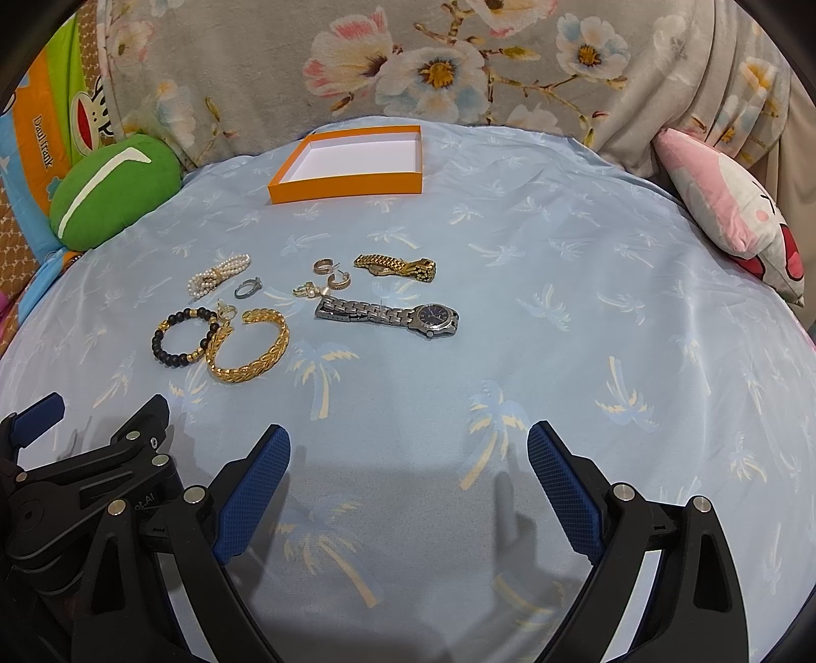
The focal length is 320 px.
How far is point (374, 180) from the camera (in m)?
0.355
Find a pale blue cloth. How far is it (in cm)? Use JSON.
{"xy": [421, 542], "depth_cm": 10.9}
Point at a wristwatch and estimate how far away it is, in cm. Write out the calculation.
Location: (432, 321)
Endpoints: (315, 312), (457, 322)
Size in pixels = sqrt((457 - 315)^2 + (322 - 312)^2) = 142 px
Physical size: about 9.2 cm
Distance from the camera = focal length * physical size / size in pixels = 320 * 9.2 / 142 = 20.7 cm
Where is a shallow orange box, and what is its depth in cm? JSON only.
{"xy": [375, 159], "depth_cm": 44.5}
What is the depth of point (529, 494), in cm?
12.1
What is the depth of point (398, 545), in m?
0.108
